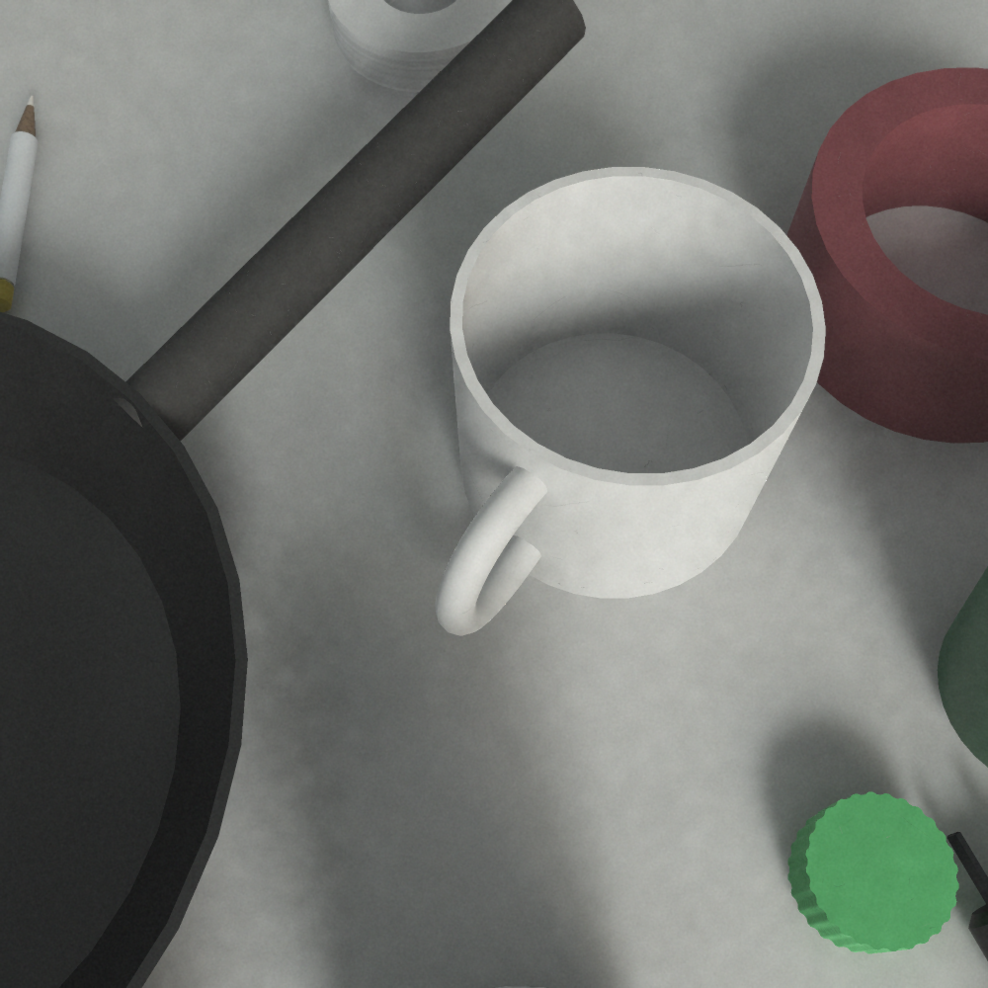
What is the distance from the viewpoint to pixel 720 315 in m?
0.32

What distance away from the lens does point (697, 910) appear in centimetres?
29.1

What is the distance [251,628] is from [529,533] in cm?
8.7

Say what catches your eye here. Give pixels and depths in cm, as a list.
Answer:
- cap (873, 874): 27.6 cm

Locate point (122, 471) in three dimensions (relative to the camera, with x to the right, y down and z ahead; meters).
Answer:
(-0.106, -0.006, 0.318)

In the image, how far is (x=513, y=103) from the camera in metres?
0.33

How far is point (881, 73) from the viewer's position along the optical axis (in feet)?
1.33

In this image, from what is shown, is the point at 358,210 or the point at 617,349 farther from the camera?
the point at 617,349

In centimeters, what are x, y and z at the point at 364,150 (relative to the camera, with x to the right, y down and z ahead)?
(-3.7, -9.7, 31.7)

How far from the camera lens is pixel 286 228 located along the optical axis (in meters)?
0.31

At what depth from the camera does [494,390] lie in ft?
1.15

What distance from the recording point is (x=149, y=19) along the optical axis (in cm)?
41.9

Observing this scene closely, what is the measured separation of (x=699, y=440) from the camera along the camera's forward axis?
1.122 feet

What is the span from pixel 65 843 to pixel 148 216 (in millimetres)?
206

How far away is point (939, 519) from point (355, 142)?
0.23 metres

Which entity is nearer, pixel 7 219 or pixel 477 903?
pixel 477 903

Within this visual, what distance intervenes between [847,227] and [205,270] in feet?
0.67

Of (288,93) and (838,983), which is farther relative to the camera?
(288,93)
